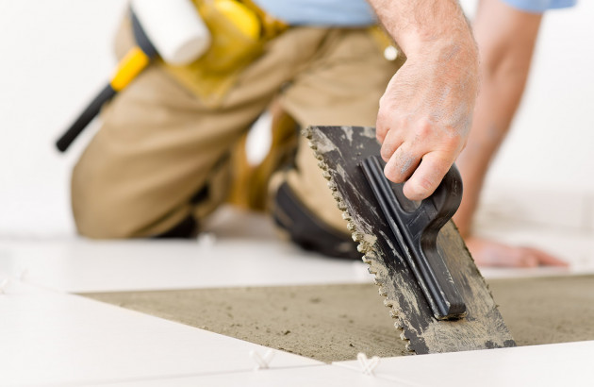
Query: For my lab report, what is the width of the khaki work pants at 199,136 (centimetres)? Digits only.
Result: 49.6
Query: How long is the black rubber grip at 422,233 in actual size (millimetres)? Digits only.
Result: 173
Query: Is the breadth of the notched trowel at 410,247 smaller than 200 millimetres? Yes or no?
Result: yes
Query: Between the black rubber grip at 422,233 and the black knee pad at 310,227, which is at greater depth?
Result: black knee pad
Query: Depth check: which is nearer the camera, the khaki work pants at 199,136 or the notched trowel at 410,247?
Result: notched trowel
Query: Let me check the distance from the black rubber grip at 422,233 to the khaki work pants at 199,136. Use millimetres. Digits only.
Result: 865
